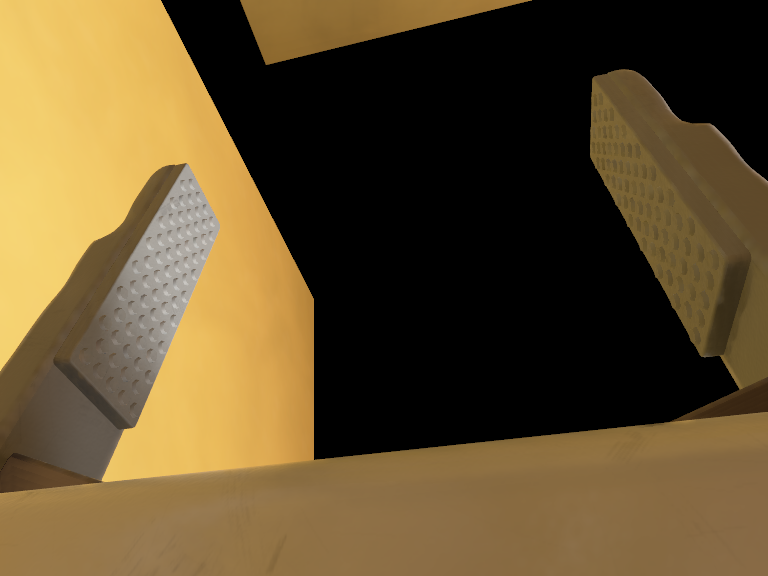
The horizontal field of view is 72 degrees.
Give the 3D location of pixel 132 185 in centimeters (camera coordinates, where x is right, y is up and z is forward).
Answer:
(-35.4, 14.4, 74.8)

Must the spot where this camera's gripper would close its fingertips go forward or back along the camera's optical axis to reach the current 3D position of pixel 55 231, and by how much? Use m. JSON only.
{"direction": "forward", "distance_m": 0.435}

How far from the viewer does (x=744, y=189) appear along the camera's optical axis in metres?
0.083

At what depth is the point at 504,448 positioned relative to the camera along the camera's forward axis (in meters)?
0.048

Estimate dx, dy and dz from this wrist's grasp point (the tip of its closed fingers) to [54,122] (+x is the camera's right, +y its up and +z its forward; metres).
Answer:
(-0.378, 0.155, 0.467)

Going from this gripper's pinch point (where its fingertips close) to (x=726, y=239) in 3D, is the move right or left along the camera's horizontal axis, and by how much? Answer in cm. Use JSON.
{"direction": "right", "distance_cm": 4.9}

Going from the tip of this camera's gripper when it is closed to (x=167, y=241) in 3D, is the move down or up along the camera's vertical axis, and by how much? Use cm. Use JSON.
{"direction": "down", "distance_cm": 2.3}

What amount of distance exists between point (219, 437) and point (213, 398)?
63mm

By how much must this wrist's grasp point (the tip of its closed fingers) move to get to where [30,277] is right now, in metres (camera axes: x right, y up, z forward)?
(-0.352, -0.024, 0.387)

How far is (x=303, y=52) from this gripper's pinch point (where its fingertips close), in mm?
2772

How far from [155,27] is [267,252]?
1.759ft

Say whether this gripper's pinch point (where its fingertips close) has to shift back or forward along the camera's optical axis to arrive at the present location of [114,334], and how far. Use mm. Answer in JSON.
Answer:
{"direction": "back", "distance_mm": 38}

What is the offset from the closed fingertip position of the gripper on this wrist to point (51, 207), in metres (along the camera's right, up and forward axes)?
(-0.362, 0.053, 0.436)

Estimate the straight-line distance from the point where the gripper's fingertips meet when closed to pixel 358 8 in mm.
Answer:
2683

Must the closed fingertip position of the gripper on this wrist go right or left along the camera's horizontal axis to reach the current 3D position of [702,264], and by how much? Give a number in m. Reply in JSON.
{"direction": "right", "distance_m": 0.049}

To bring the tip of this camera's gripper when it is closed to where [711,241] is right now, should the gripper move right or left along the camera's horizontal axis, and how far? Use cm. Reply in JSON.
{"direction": "right", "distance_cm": 4.8}

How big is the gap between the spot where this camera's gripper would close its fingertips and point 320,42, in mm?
2747

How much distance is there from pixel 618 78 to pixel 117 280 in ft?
0.386

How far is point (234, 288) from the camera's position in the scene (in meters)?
1.046

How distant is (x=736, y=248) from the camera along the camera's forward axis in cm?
7.6
